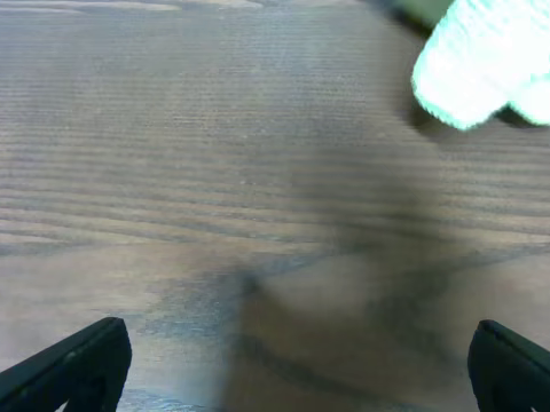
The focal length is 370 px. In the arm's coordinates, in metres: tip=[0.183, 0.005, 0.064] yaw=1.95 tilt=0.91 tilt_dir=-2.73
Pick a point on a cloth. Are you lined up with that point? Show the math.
Cloth: at (535, 56)
Spot straight below the gripper: (300, 359)
Gap right in the image ≈ 0.092 m
Gap up in the image ≈ 0.102 m
Image right, in the arm's axes = (cos(yaw), sin(yaw)) = (cos(1.95), sin(1.95)) = (-0.370, 0.929)
Image up, in the arm's axes = (-sin(yaw), cos(yaw)) = (-0.929, -0.370)
Move = gap right * image right + gap up * image up = 0.092 * (-0.370, 0.929) + 0.102 * (-0.929, -0.370) = (-0.129, 0.048) m
New position = tip + move = (0.183, 0.005) + (-0.129, 0.048) = (0.054, 0.053) m
Distance to move = sqrt((-0.129)^2 + 0.048^2) = 0.138 m
Lined up (within 0.02 m)? 0.138 >= 0.02, so no
